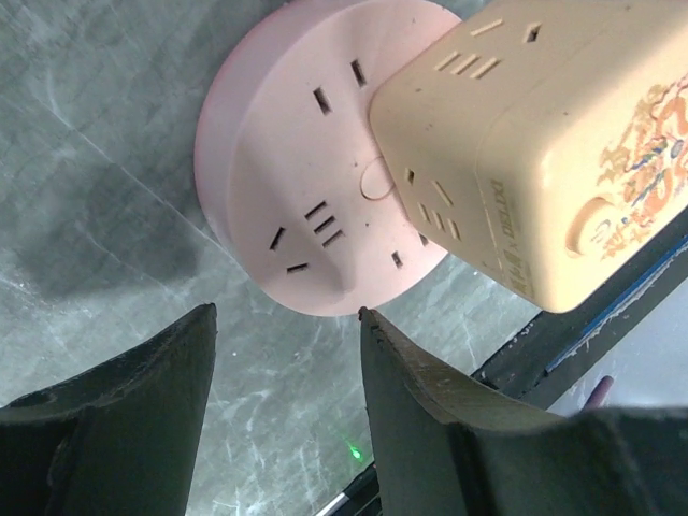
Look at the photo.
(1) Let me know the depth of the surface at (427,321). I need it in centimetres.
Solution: Somewhere near 24.9 centimetres.
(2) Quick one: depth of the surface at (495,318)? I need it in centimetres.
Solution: Close to 28.5 centimetres.
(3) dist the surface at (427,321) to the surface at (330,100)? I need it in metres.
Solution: Around 0.154 metres, point to point.
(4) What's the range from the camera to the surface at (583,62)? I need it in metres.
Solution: The surface at (583,62) sits about 0.097 metres away.
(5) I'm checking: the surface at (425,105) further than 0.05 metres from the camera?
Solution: Yes.
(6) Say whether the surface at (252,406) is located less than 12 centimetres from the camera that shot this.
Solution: No.
